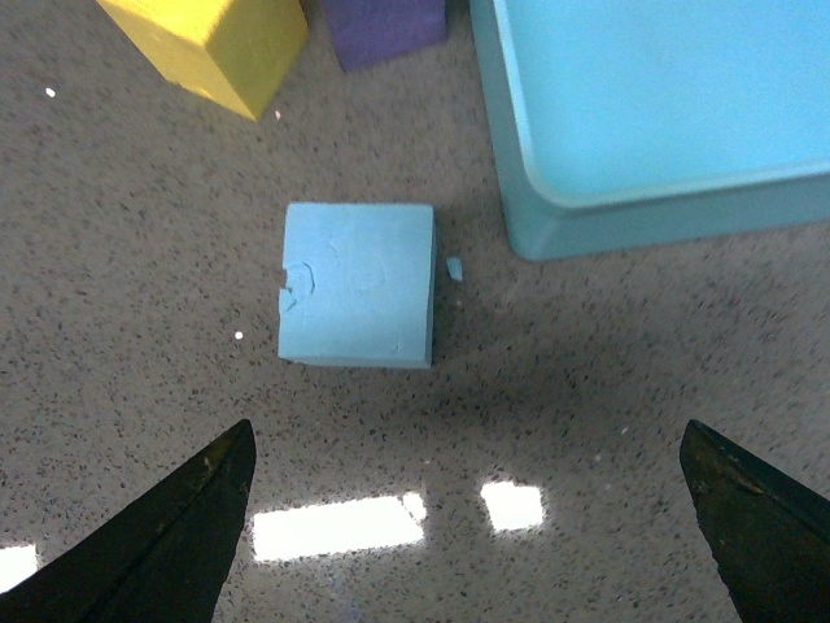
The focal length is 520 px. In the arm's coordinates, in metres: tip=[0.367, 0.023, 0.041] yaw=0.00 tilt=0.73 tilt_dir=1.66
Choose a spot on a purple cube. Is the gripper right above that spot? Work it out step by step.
Purple cube: pixel (372, 31)
Where the gripper would land: (454, 428)
Offset right in the image ~ -0.039 m
Offset up in the image ~ 0.188 m
Image right, in the arm's axes = (cos(yaw), sin(yaw)) = (cos(0.00), sin(0.00)) = (1.000, 0.000)
Image up, in the arm's axes = (-sin(yaw), cos(yaw)) = (0.000, 1.000)
Move = offset right * image right + offset up * image up = -0.039 * (1.000, 0.000) + 0.188 * (0.000, 1.000) = (-0.039, 0.188) m
Target = tip + move = (0.367, 0.023) + (-0.039, 0.188) = (0.328, 0.211) m
Length of the move = sqrt((-0.039)**2 + 0.188**2) = 0.192 m
Lined up (within 0.02 m)? 0.192 >= 0.02, so no
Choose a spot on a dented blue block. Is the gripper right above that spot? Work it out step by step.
Dented blue block: pixel (358, 260)
Where the gripper would land: (454, 428)
Offset right in the image ~ -0.037 m
Offset up in the image ~ 0.064 m
Image right, in the arm's axes = (cos(yaw), sin(yaw)) = (cos(0.00), sin(0.00)) = (1.000, 0.000)
Image up, in the arm's axes = (-sin(yaw), cos(yaw)) = (0.000, 1.000)
Move = offset right * image right + offset up * image up = -0.037 * (1.000, 0.000) + 0.064 * (0.000, 1.000) = (-0.037, 0.064) m
Target = tip + move = (0.367, 0.023) + (-0.037, 0.064) = (0.330, 0.087) m
Length of the move = sqrt((-0.037)**2 + 0.064**2) = 0.074 m
Lined up (within 0.02 m)? 0.074 >= 0.02, so no
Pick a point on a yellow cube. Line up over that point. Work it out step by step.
Yellow cube: pixel (228, 51)
Where the gripper would land: (454, 428)
Offset right in the image ~ -0.100 m
Offset up in the image ~ 0.162 m
Image right, in the arm's axes = (cos(yaw), sin(yaw)) = (cos(0.00), sin(0.00)) = (1.000, 0.000)
Image up, in the arm's axes = (-sin(yaw), cos(yaw)) = (0.000, 1.000)
Move = offset right * image right + offset up * image up = -0.100 * (1.000, 0.000) + 0.162 * (0.000, 1.000) = (-0.100, 0.162) m
Target = tip + move = (0.367, 0.023) + (-0.100, 0.162) = (0.267, 0.185) m
Length of the move = sqrt((-0.100)**2 + 0.162**2) = 0.190 m
Lined up before moving (within 0.02 m)? 0.190 >= 0.02, so no
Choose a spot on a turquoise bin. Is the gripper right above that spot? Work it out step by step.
Turquoise bin: pixel (652, 122)
Where the gripper would land: (454, 428)
Offset right in the image ~ 0.101 m
Offset up in the image ~ 0.153 m
Image right, in the arm's axes = (cos(yaw), sin(yaw)) = (cos(0.00), sin(0.00)) = (1.000, 0.000)
Image up, in the arm's axes = (-sin(yaw), cos(yaw)) = (0.000, 1.000)
Move = offset right * image right + offset up * image up = 0.101 * (1.000, 0.000) + 0.153 * (0.000, 1.000) = (0.101, 0.153) m
Target = tip + move = (0.367, 0.023) + (0.101, 0.153) = (0.468, 0.176) m
Length of the move = sqrt(0.101**2 + 0.153**2) = 0.183 m
Lined up (within 0.02 m)? 0.183 >= 0.02, so no
